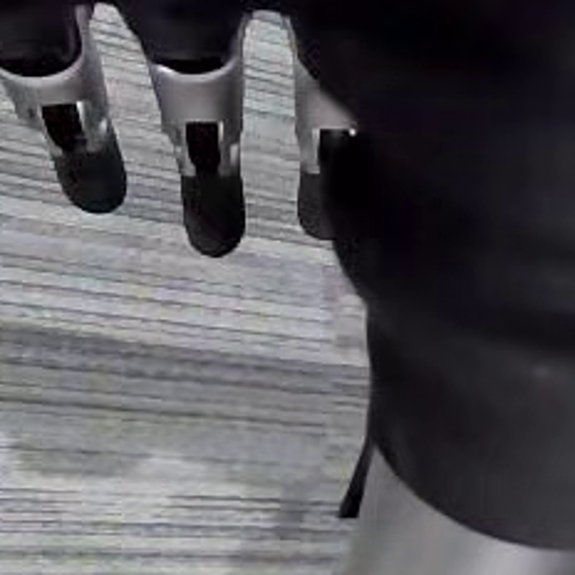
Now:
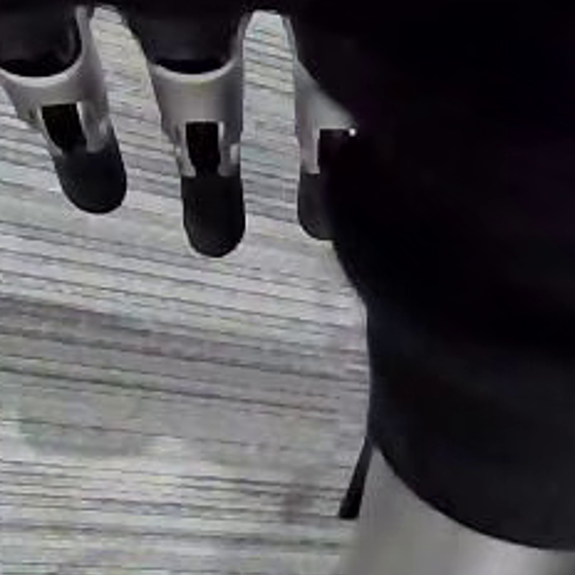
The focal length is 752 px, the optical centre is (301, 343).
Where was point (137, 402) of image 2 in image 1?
[123, 424]
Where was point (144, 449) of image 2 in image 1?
[133, 471]
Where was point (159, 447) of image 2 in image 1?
[148, 468]
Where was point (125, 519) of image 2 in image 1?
[115, 541]
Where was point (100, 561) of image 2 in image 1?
out of view
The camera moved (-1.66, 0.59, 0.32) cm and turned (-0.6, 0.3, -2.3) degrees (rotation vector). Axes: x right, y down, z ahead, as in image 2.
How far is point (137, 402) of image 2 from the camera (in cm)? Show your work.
Match in image 1: (123, 424)
Lens distortion: small
Corrected for the turn = (123, 424) rotated by (0.6, -0.3, 2.3) degrees = (116, 409)
Parallax in x = 116 − 137 = -21 px
Pixels from centre = 116 − 301 = -185 px
Depth = (focal length × move right − pixels from centre × move ahead) / parallax = (752 × (-1.66) − (-185) × 0.32) / (-21) = (-1248.32 − (-59.2)) / (-21) = -1189.12 / (-21) = 56.6 cm
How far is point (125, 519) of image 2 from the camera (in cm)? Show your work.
Match in image 1: (115, 541)
Lens distortion: small
Corrected for the turn = (115, 541) rotated by (0.6, -0.3, 2.3) degrees = (104, 525)
Parallax in x = 104 − 125 = -21 px
Pixels from centre = 104 − 301 = -197 px
Depth = (focal length × move right − pixels from centre × move ahead) / parallax = (752 × (-1.66) − (-197) × 0.32) / (-21) = (-1248.32 − (-63.04)) / (-21) = -1185.28 / (-21) = 56.4 cm
